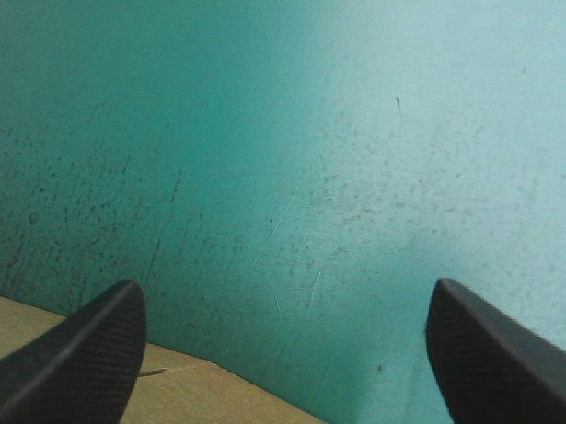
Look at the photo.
- Is the camera more than 70 centimetres away from the point at (525, 47)? Return JSON.
- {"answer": false}
- Q: distance between the point at (208, 183) and the point at (134, 14)? Give it in centimeters. Return JSON.
- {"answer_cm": 16.1}
- What distance is the point at (216, 295) from the camera at? Give it in centimeters. Return JSON.
- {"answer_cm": 32.3}
- Tell me: the point at (393, 259) or the point at (134, 14), which is nearer the camera? Return JSON.
- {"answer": "point at (393, 259)"}
- Based on this photo, what's the distance between the point at (216, 295) and the point at (525, 47)? Give it in centimeters. Return JSON.
- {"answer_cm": 26.0}
